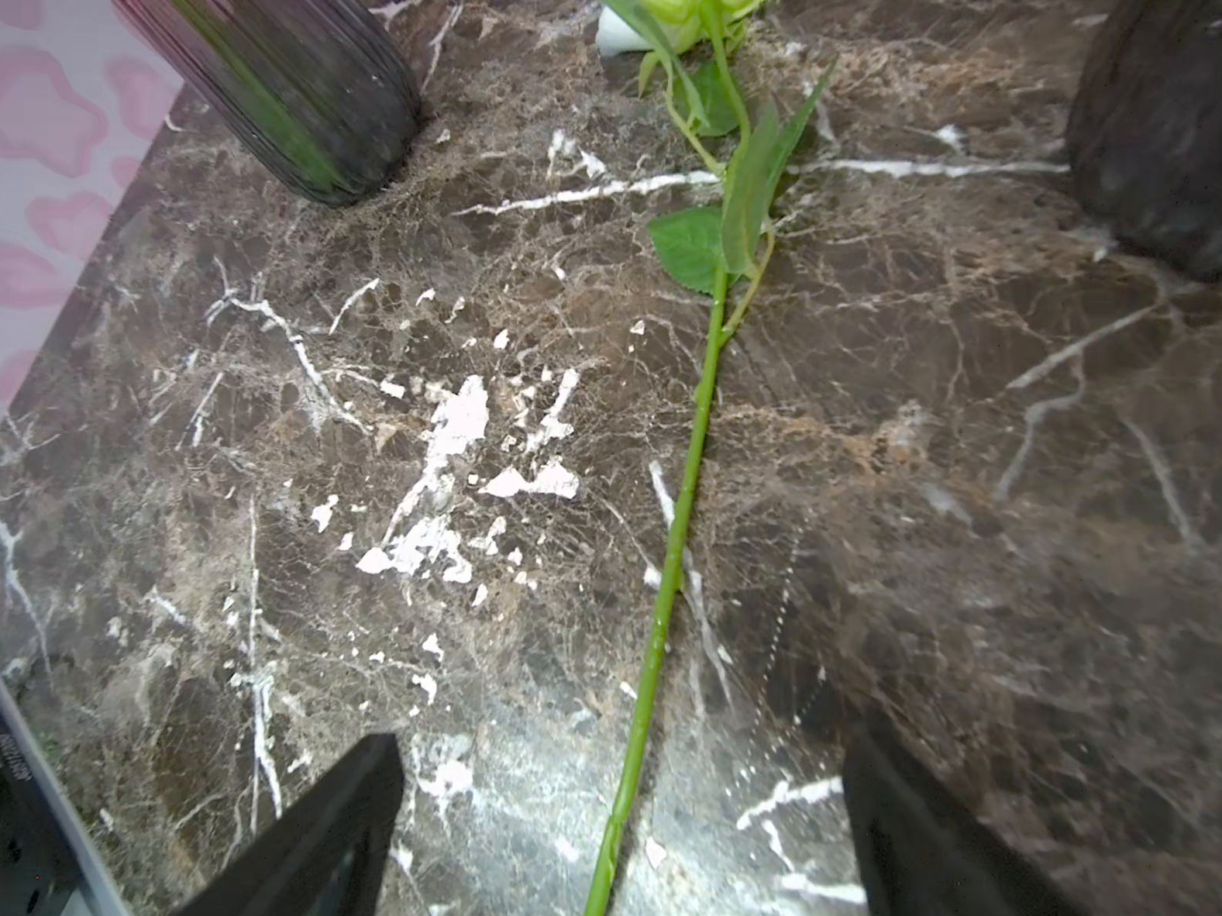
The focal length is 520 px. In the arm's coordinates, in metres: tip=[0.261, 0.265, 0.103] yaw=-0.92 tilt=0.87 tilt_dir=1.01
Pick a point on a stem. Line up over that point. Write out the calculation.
Stem: at (605, 869)
Going straight down, the gripper lands at: (720, 717)
Gap right in the picture ~ -0.042 m
Gap up in the picture ~ -0.046 m
Picture right, in the arm's axes = (cos(yaw), sin(yaw)) = (cos(-0.92), sin(-0.92)) = (0.606, -0.796)
Picture up, in the arm's axes = (-sin(yaw), cos(yaw)) = (0.796, 0.606)
Move = gap right * picture right + gap up * picture up = -0.042 * (0.606, -0.796) + (-0.046) * (0.796, 0.606) = (-0.062, 0.006) m
New position = tip + move = (0.261, 0.265) + (-0.062, 0.006) = (0.199, 0.271) m
Length of the move = sqrt((-0.062)**2 + 0.006**2) = 0.062 m
Lined up already (within 0.02 m)? 0.062 >= 0.02, so no
